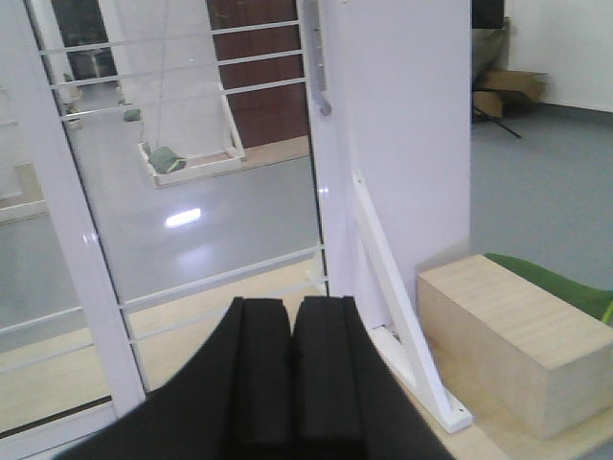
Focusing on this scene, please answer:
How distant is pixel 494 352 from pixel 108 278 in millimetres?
943

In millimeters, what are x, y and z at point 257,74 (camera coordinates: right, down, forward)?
(-90, -310, 1093)

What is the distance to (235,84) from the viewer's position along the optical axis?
3.550 ft

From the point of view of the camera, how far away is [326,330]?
3.94 inches

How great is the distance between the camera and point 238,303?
4.97 inches

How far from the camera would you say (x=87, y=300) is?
1.09m

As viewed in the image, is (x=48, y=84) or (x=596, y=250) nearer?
(x=48, y=84)

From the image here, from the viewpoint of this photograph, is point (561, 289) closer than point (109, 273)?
No

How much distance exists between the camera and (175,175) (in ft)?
3.59

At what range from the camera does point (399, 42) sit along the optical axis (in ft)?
4.00

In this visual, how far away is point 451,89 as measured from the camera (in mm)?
1325

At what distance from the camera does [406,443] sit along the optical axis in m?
0.07

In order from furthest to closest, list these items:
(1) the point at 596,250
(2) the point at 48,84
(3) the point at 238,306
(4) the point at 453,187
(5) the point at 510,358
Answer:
(1) the point at 596,250, (4) the point at 453,187, (5) the point at 510,358, (2) the point at 48,84, (3) the point at 238,306

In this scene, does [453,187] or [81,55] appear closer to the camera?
[81,55]

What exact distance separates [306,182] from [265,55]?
330mm

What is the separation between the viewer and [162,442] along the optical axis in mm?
68

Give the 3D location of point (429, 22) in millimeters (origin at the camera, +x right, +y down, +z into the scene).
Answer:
(346, -485, 1241)

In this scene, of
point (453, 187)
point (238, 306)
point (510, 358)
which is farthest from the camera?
point (453, 187)

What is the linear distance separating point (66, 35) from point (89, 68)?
71 mm

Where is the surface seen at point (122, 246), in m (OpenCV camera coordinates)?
(-0.406, 0.088, 1.108)

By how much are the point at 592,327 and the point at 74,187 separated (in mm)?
1218

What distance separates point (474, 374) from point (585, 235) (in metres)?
1.08

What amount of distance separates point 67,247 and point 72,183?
0.476ft
